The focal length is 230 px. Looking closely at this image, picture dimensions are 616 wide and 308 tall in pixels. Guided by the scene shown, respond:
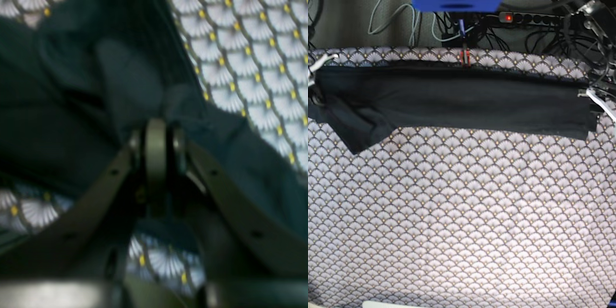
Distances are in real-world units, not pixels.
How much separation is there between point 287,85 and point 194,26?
10.8cm

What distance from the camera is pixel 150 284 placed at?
196mm

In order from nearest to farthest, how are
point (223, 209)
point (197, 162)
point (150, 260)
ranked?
point (223, 209) → point (197, 162) → point (150, 260)

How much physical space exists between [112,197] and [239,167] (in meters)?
0.14

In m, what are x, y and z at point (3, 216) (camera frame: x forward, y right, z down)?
(0.206, -0.128, 0.053)

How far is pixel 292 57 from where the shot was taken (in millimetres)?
223

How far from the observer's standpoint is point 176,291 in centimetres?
19.6

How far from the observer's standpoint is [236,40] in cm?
22.6

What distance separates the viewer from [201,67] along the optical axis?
0.729 feet

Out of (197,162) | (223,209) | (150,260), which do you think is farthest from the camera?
(150,260)

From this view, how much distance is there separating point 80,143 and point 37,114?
39mm

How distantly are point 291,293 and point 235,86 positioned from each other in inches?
8.31

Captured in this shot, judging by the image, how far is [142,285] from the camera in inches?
7.73

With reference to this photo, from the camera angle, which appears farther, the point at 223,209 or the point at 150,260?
the point at 150,260

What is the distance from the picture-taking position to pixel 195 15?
0.751 feet

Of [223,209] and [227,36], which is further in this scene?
[227,36]

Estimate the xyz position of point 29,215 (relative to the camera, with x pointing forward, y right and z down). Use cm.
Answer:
(20.6, -10.5, 5.3)

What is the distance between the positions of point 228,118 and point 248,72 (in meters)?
0.06

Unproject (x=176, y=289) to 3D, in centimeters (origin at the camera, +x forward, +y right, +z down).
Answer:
(19.6, 1.9, 11.4)

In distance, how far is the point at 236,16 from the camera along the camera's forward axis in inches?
9.00

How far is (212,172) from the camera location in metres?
0.08

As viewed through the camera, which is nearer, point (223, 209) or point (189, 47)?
point (223, 209)
